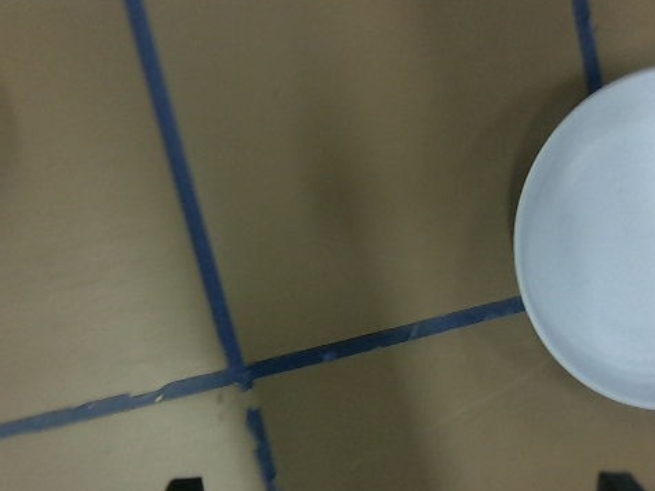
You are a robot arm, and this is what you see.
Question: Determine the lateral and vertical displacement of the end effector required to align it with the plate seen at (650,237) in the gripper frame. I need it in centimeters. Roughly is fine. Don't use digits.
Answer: Right by seventeen centimetres and up by four centimetres.

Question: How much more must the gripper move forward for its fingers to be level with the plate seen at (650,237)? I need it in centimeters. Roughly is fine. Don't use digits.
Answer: Twenty-four centimetres.

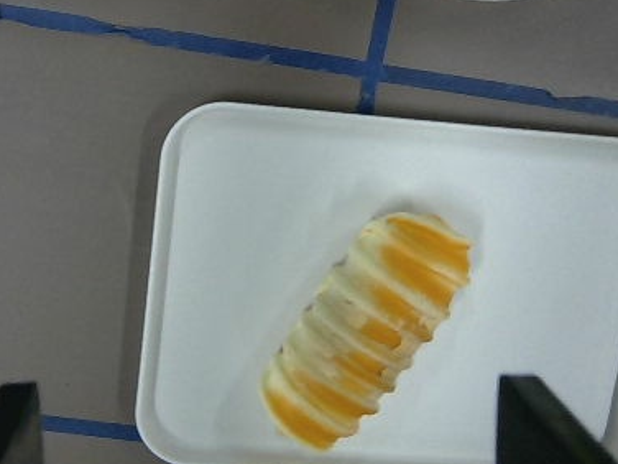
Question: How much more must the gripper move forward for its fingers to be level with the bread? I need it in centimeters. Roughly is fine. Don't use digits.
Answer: Twenty-five centimetres.

